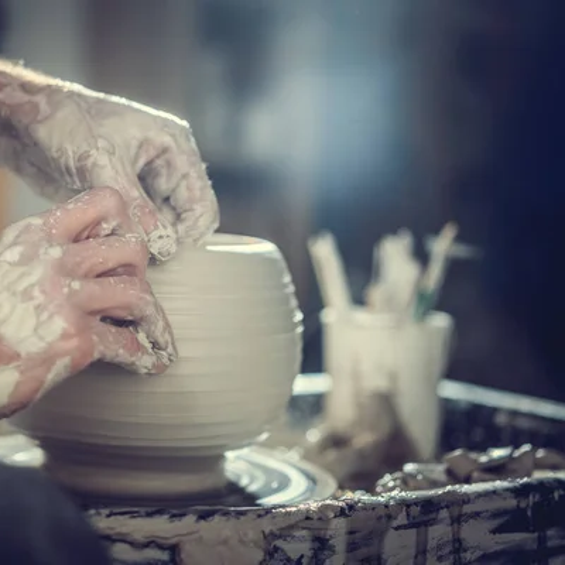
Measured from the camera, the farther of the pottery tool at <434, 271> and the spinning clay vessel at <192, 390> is the pottery tool.
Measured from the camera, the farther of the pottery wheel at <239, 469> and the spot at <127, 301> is the pottery wheel at <239, 469>.
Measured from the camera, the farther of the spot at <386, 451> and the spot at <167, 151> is the spot at <386, 451>.
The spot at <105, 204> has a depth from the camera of 85.5 cm.
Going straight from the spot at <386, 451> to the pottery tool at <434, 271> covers 18.2 cm.
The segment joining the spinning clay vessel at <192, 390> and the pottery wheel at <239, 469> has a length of 11.1 cm.
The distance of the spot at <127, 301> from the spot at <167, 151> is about 11.8 cm.
